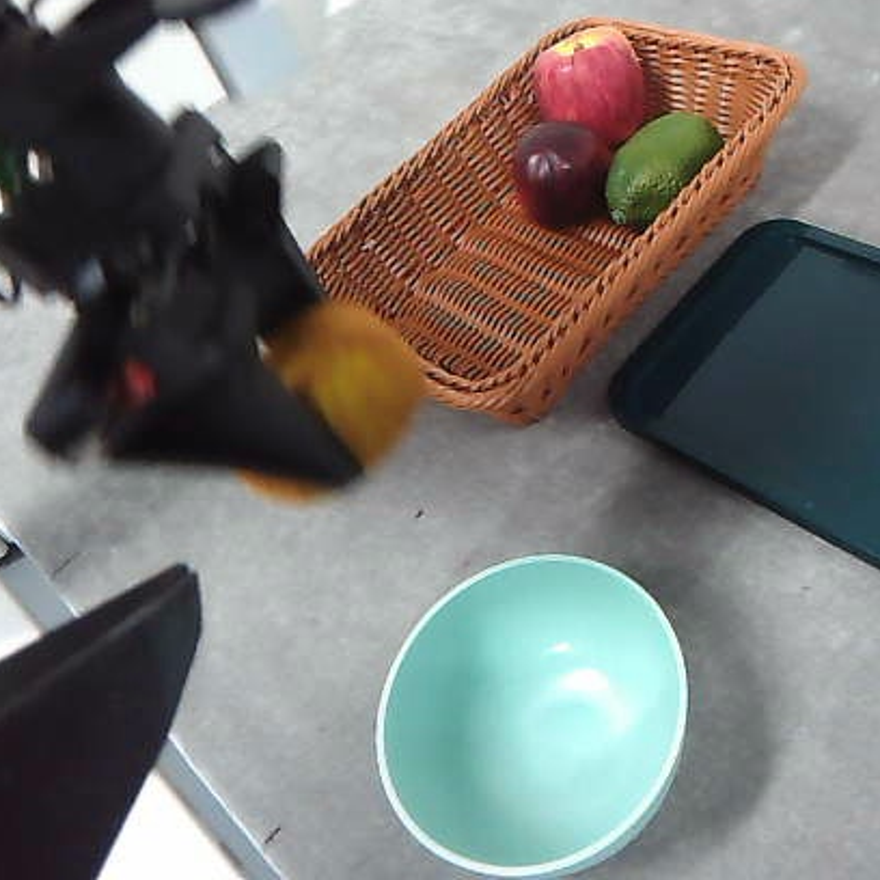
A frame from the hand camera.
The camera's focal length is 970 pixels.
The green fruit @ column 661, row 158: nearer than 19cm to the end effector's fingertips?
No
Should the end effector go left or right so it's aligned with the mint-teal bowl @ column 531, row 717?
left
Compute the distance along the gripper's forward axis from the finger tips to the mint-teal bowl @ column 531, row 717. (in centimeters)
22
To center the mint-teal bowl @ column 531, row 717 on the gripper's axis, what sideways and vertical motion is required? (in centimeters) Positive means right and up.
[-1, -22]
